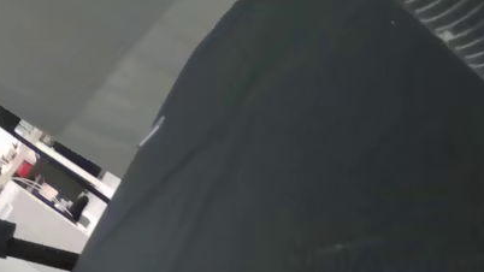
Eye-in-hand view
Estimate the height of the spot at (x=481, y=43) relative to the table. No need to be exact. Roughly 5 cm.
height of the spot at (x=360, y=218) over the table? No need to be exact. Roughly 0 cm.
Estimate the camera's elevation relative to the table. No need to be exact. Roughly 11 cm.
